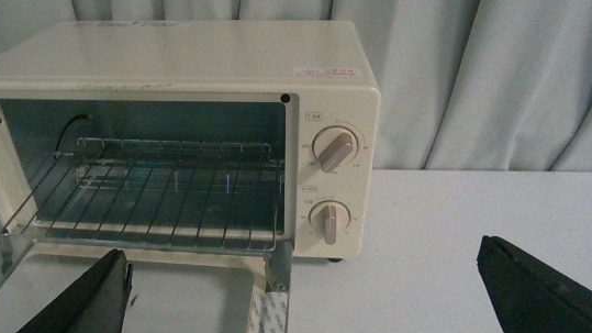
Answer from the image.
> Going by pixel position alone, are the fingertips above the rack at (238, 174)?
No.
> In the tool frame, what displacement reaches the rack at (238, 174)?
Move the gripper 0.023 m left, 0.213 m down and 0.368 m forward.
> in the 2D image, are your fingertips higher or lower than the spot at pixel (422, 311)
The fingertips are higher in the 2D image.
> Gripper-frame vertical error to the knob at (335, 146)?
It's 0.099 m down.
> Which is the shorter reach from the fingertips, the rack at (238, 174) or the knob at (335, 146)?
The knob is nearest.
